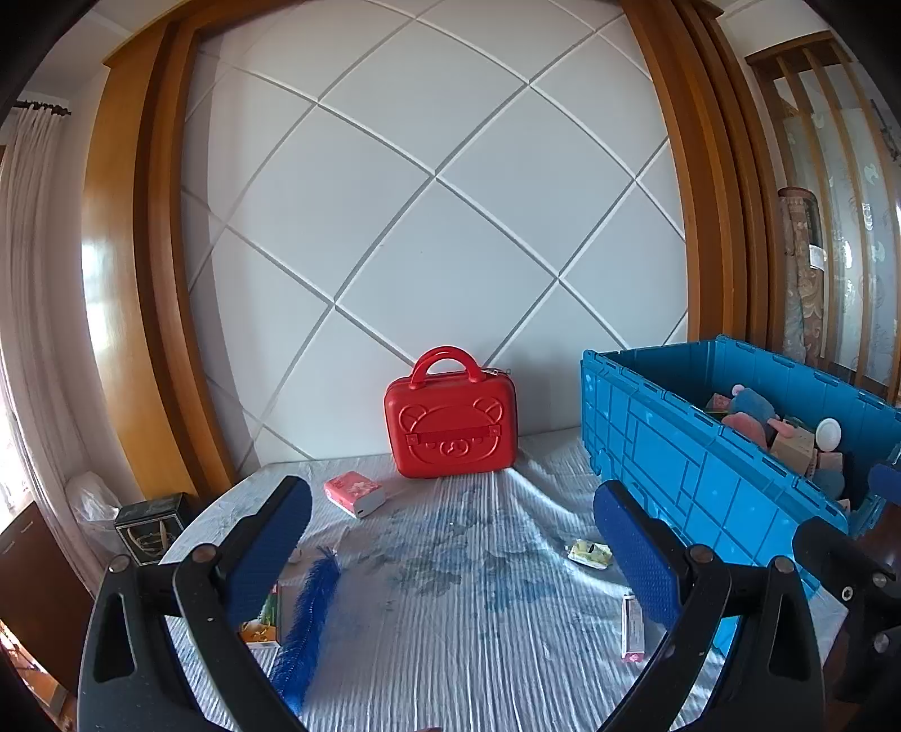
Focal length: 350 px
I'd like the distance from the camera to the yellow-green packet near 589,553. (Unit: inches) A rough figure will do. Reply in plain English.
In camera coordinates, the yellow-green packet near 589,553 has a depth of 20 in.
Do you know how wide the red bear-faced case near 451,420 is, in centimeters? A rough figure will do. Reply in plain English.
The estimated width of the red bear-faced case near 451,420 is 29 cm.
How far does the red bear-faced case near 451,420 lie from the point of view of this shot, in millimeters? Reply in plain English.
The camera is separated from the red bear-faced case near 451,420 by 750 mm.
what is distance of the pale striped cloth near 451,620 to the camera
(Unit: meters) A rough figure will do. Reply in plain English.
In camera coordinates, the pale striped cloth near 451,620 has a depth of 0.43 m.
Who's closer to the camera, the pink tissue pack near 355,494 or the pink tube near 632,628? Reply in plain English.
In the comparison between the pink tissue pack near 355,494 and the pink tube near 632,628, the closer to the camera is the pink tube.
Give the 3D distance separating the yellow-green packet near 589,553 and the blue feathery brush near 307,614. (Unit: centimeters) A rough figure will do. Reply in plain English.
The Euclidean distance from the yellow-green packet near 589,553 to the blue feathery brush near 307,614 measures 47 cm.
